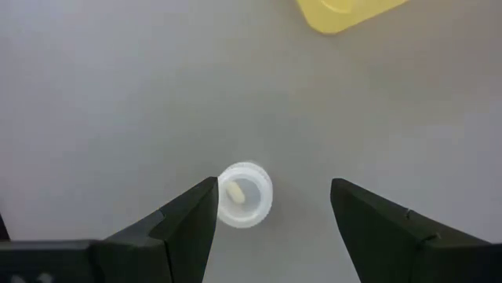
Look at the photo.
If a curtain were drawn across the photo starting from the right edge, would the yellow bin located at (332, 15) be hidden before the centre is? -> Yes.
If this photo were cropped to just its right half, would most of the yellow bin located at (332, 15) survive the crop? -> Yes.
